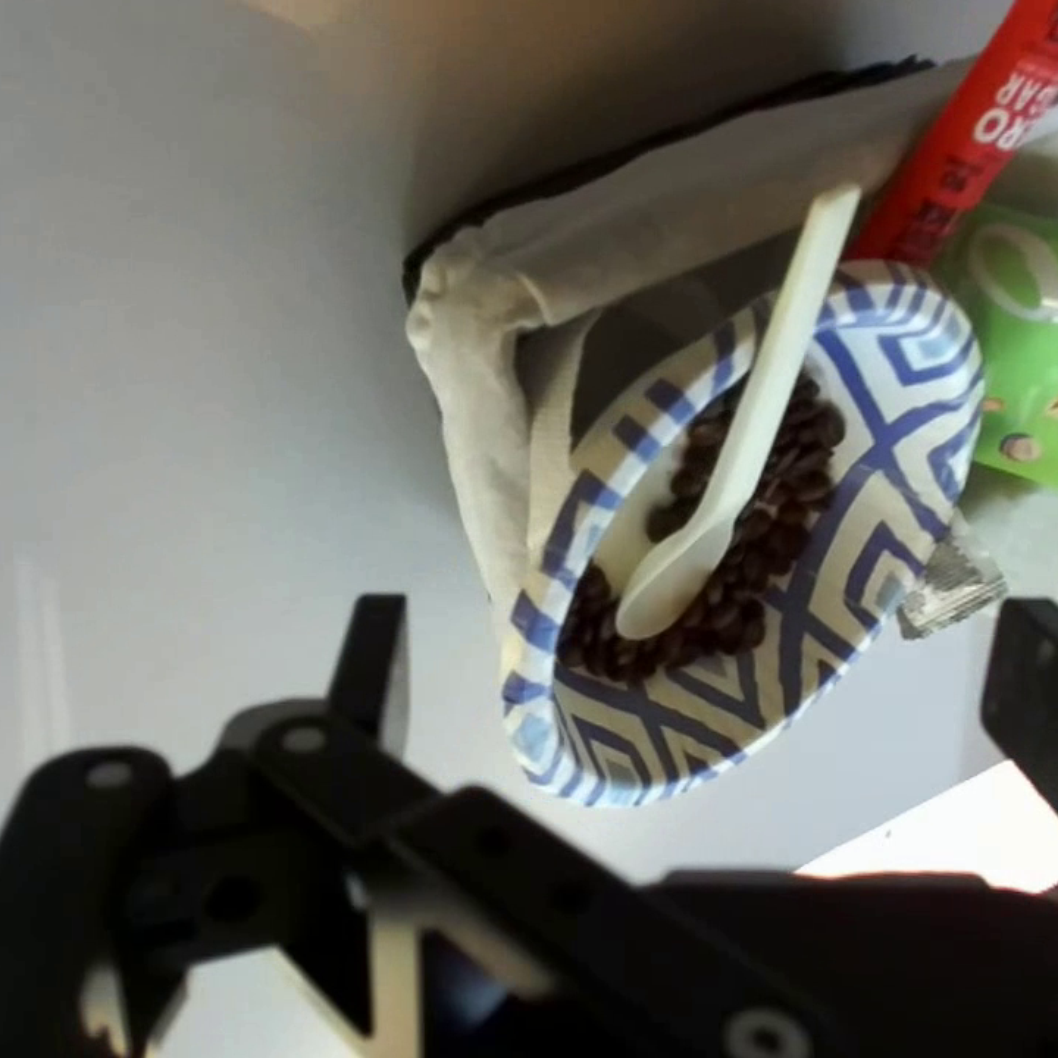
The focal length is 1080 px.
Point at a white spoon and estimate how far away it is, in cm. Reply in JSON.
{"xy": [676, 567], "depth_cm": 27.9}
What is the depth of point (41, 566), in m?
0.316
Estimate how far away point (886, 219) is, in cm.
25.4
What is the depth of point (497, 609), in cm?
29.0
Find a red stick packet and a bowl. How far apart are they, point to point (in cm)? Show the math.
Red stick packet: at (1002, 100), depth ≈ 23.2 cm
Bowl: at (623, 744), depth ≈ 28.4 cm
Offset across the image ≈ 16.6 cm
Depth offset = 28.4 − 23.2 = 5.2 cm
Total distance = √(offset across the image² + depth offset²) = √(16.6² + 5.2²) = 17.4 cm
